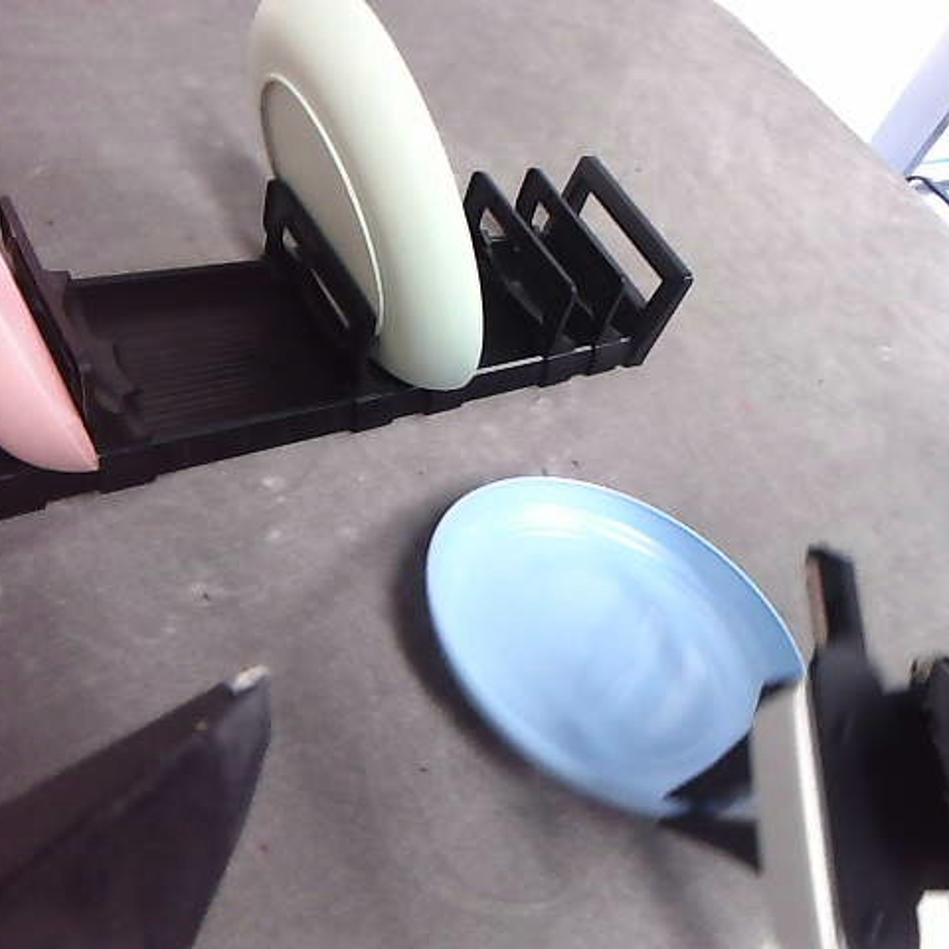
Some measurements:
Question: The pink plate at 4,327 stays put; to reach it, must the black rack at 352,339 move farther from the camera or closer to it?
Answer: Closer.

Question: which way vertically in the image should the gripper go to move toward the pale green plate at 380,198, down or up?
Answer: Up.

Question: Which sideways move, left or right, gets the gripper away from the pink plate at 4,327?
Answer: Right.

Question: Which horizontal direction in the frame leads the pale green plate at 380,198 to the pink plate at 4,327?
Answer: Left.

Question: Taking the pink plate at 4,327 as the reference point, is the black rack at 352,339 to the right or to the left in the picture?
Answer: Right.

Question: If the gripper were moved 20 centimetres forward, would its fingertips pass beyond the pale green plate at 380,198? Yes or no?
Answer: No.

